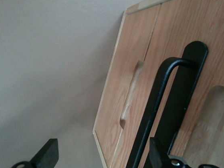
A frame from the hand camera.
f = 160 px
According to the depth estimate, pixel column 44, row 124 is 0.381m from the camera.
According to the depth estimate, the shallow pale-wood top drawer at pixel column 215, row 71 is 0.140m from the camera.
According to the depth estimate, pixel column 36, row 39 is 0.322m from the camera.
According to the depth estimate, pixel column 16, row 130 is 0.366m from the camera.
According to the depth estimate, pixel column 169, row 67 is 0.149m from the camera.
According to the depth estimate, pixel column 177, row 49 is 0.186m from the camera.
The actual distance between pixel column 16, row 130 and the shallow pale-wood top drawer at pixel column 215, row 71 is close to 0.408m.
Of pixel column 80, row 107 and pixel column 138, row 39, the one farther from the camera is pixel column 80, row 107.
